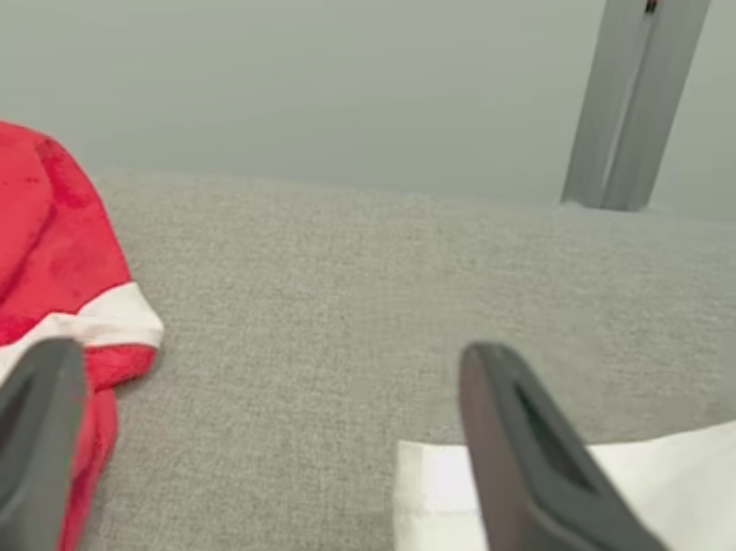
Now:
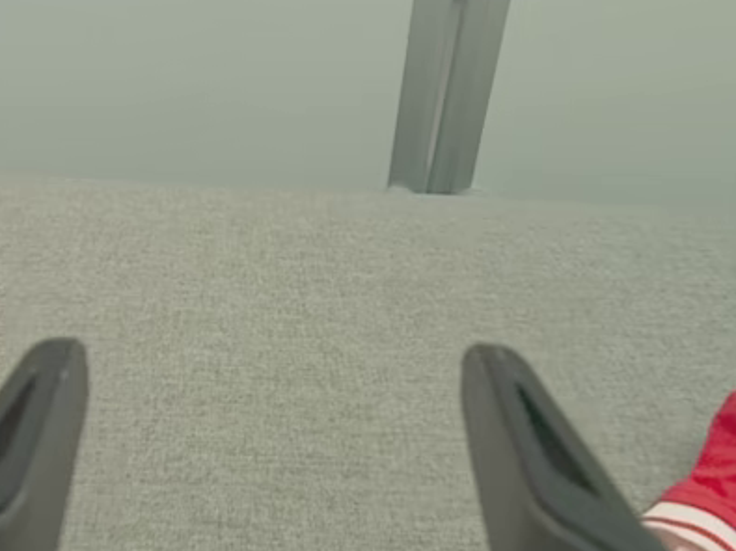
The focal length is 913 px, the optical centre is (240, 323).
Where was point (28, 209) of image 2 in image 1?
[241, 208]
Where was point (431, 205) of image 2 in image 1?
[631, 223]
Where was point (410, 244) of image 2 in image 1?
[622, 261]
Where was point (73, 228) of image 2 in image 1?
[286, 228]
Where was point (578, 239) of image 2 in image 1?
out of view
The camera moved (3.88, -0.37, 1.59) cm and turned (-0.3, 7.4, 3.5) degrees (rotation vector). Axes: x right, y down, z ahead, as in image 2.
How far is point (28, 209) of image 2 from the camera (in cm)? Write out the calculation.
In image 1: (241, 208)
Lens distortion: small
Corrected for the turn = (241, 208) rotated by (0.3, -7.4, -3.5) degrees = (115, 206)
Disparity in x = 115 − 28 = 87 px
Pixels from centre = 115 − 240 = -125 px
Depth = (focal length × move right − pixels from centre × move ahead) / disparity = (913 × 3.88 − (-125) × 1.59) / 87 = (3542.44 − (-198.75)) / 87 = 3741.19 / 87 = 43.0 cm
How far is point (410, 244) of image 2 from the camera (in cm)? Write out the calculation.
In image 1: (622, 261)
Lens distortion: small
Corrected for the turn = (622, 261) rotated by (0.3, -7.4, -3.5) degrees = (486, 240)
Disparity in x = 486 − 410 = 76 px
Pixels from centre = 486 − 240 = 246 px
Depth = (focal length × move right − pixels from centre × move ahead) / disparity = (913 × 3.88 − 246 × 1.59) / 76 = (3542.44 − 391.14) / 76 = 3151.3 / 76 = 41.5 cm
